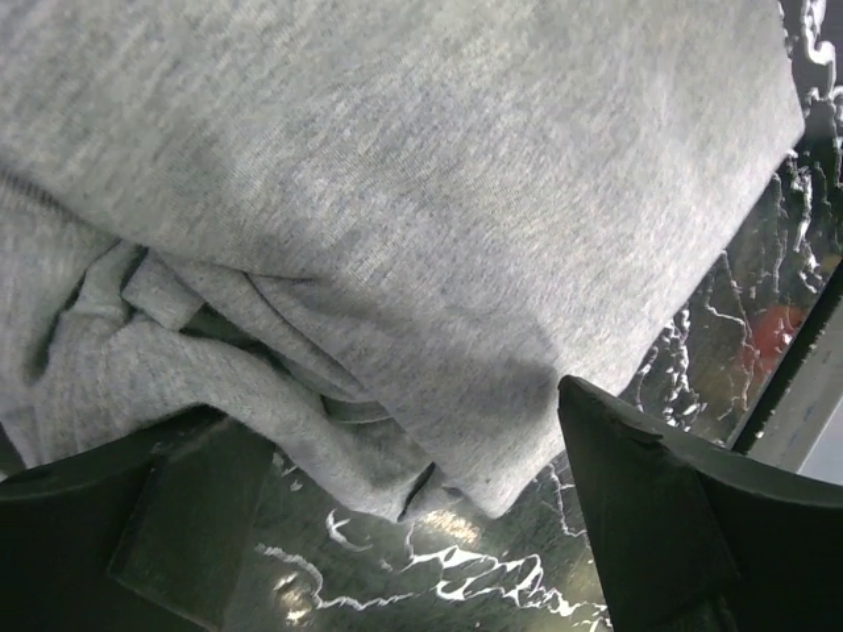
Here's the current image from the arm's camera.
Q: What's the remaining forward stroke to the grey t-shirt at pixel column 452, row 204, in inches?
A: 0.5in more.
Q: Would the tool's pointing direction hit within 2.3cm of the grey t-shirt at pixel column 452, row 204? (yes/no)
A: No
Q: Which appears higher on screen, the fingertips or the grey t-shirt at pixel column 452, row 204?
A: The grey t-shirt at pixel column 452, row 204 is higher in the image.
